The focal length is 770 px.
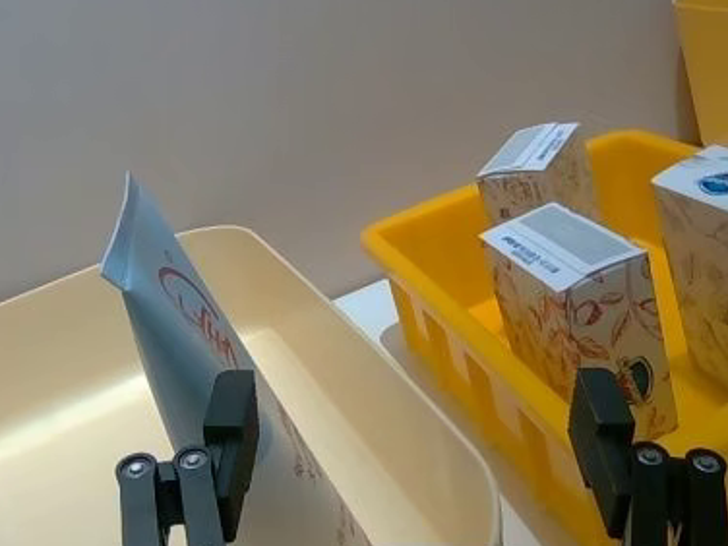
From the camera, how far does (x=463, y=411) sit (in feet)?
1.19

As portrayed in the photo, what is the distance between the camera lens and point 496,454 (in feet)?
1.09

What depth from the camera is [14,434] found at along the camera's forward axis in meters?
0.45

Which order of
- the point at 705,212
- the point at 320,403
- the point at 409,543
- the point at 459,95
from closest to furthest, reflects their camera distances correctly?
the point at 705,212 → the point at 409,543 → the point at 320,403 → the point at 459,95

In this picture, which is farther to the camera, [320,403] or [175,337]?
[320,403]

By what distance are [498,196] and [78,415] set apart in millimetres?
282

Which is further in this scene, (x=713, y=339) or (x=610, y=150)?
(x=610, y=150)

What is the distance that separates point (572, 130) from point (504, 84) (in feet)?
0.49

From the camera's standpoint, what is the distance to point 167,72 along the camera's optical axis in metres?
0.43

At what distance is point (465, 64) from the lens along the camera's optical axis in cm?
49.5

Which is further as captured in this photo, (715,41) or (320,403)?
(715,41)

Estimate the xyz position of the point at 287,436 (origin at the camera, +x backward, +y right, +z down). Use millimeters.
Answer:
(-213, -21, 45)

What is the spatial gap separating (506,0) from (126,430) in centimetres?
35.4

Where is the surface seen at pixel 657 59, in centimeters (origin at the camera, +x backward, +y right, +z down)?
(-54.3, 21.4, -15.6)

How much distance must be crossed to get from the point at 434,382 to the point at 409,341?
1.30 inches

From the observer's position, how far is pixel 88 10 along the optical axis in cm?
41.0

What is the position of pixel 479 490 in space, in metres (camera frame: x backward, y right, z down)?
(-0.227, 0.034, 0.065)

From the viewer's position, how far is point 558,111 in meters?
0.53

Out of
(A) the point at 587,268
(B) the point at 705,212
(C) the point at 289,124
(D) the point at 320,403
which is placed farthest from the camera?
(C) the point at 289,124

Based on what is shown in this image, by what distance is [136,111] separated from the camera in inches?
17.23

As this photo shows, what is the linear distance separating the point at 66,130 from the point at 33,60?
4.0 cm

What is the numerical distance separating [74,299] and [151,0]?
17.7cm

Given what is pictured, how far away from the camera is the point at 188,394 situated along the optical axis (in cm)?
18.8
